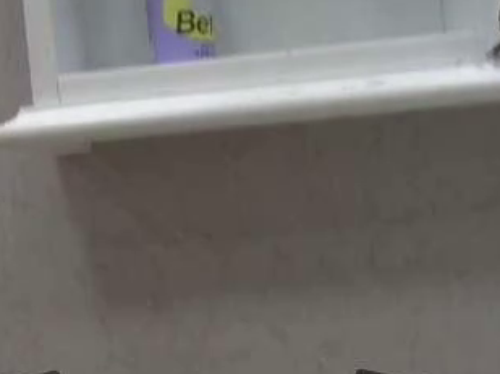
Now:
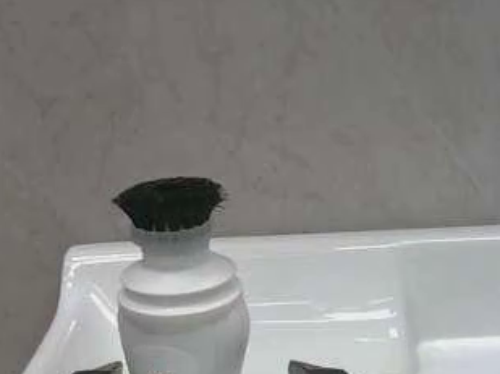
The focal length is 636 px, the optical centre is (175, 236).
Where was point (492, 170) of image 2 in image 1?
out of view
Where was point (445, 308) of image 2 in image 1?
out of view
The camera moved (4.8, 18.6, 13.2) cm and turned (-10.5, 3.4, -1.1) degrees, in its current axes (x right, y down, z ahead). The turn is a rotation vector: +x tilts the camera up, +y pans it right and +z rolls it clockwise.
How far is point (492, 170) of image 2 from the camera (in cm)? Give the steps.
In image 1: out of view, so can't triangulate
Depth by eye ≈ 40.2 cm
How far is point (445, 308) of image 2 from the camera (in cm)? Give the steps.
In image 1: out of view, so can't triangulate
Depth by eye ≈ 39.6 cm
